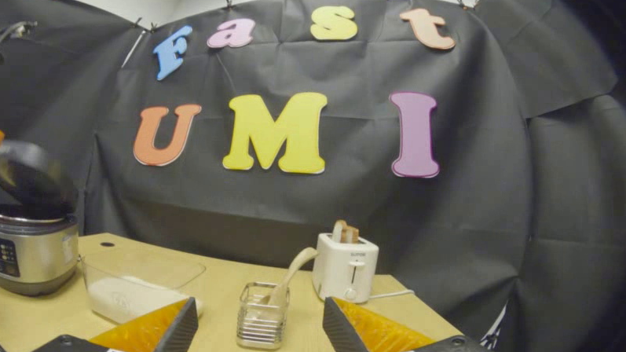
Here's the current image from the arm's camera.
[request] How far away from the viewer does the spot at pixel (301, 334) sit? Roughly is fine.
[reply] 362 millimeters.
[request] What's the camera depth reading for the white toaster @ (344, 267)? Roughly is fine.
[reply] 529 millimeters.
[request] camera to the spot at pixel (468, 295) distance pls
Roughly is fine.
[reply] 663 millimeters.
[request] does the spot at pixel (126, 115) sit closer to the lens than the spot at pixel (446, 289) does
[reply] No.
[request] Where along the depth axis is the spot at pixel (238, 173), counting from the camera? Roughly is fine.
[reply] 846 millimeters.
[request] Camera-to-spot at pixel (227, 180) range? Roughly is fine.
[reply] 847 millimeters.
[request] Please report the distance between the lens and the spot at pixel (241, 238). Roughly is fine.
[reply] 806 millimeters.
